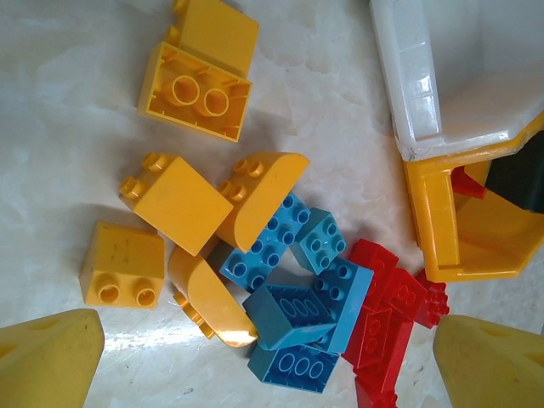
I'd like to know which is nearer the camera: pixel (121, 317) or the white bin at (424, 93). Pixel (121, 317)
Work out how far pixel (525, 205) is from the camera's viewpoint. I need it in cm. Round it. About 24 cm
Tell me the distance between the camera and pixel (252, 76). I need it in cm. Round it. About 20 cm
Which one is farther, camera-wise: pixel (236, 104) or pixel (448, 261)? Pixel (448, 261)
distance from camera to pixel (157, 155)? I need it in cm. Round it. About 15 cm
Range to pixel (447, 160)? I need it in cm. Round it. About 24 cm
